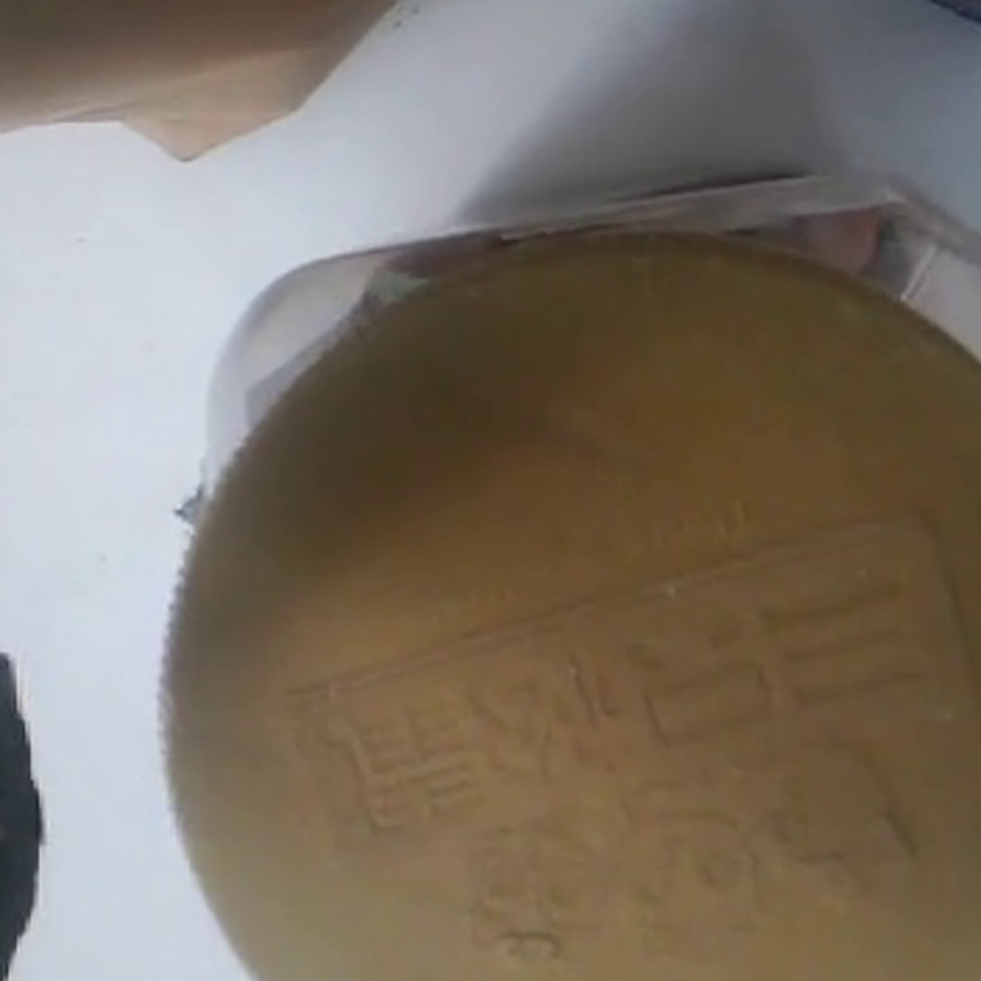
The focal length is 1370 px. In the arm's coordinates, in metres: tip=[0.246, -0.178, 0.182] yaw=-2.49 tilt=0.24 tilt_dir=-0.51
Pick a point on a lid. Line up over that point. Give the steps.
Lid: pixel (631, 670)
Spot straight below the gripper: (561, 749)
Gap right in the image ≈ 0.006 m
Gap up in the image ≈ 0.008 m
Image right, in the arm's axes = (cos(yaw), sin(yaw)) = (cos(-2.49), sin(-2.49)) = (-0.795, -0.606)
Image up, in the arm's axes = (-sin(yaw), cos(yaw)) = (0.606, -0.795)
Move = gap right · image right + gap up · image up = 0.006 · (-0.795, -0.606) + 0.008 · (0.606, -0.795) = (0.000, -0.010) m
Goal = tip + move = (0.246, -0.178) + (0.000, -0.010) = (0.246, -0.188) m
Length of the move = √(0.000² + (-0.010)²) = 0.010 m
Lined up to begin with (within 0.02 m)? 0.010 < 0.02, so yes
